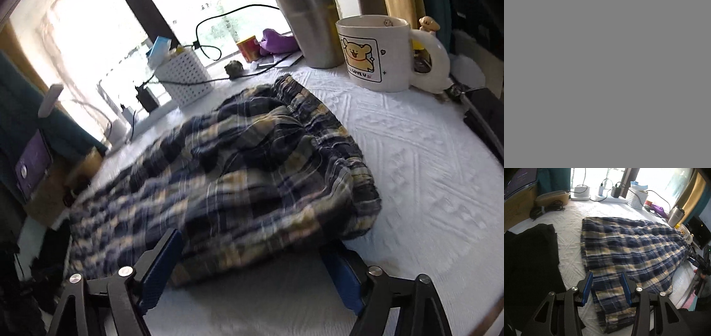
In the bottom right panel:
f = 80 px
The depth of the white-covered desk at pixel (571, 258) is 15 cm.
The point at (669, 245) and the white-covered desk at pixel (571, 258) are 31 cm apart.
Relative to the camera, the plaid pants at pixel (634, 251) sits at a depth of 18 cm.
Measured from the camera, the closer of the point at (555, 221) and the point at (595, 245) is the point at (595, 245).
